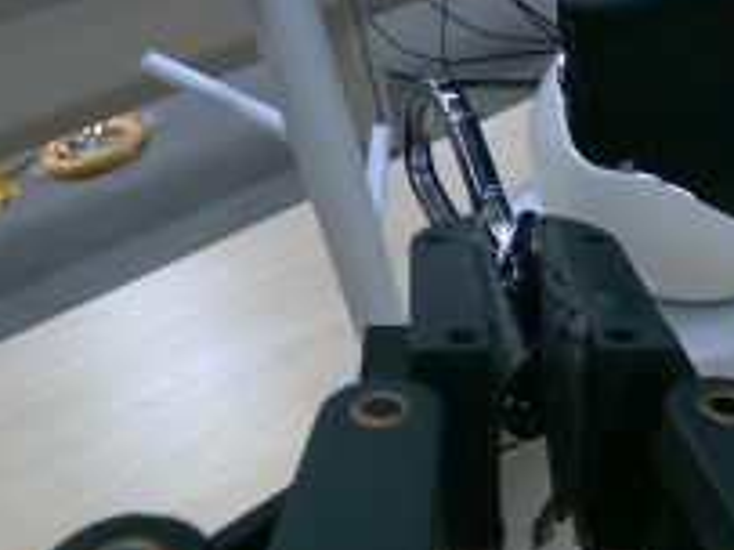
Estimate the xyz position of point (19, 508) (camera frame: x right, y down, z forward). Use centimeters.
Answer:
(-14.1, 9.5, 34.4)

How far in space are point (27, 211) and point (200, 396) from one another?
6.245 feet

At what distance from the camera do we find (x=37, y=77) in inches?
57.43

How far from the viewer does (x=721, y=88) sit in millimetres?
283

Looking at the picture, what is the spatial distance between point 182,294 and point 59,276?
1.464 metres

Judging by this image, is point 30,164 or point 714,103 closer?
point 714,103

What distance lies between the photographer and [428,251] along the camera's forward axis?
0.340 feet

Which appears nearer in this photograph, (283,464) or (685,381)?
(685,381)

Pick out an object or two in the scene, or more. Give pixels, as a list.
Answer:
- silver carabiner (453,164)

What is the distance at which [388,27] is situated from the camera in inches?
79.51

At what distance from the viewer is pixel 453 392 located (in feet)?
0.261

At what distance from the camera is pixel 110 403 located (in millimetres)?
384

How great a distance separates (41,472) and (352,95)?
1.445 metres

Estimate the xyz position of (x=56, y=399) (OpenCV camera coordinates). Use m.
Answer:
(-0.147, 0.059, 0.396)

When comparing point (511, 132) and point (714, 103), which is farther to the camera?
point (511, 132)

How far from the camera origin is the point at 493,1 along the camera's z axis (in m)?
2.111

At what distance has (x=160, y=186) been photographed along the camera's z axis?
6.699 ft

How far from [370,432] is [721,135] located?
0.267m
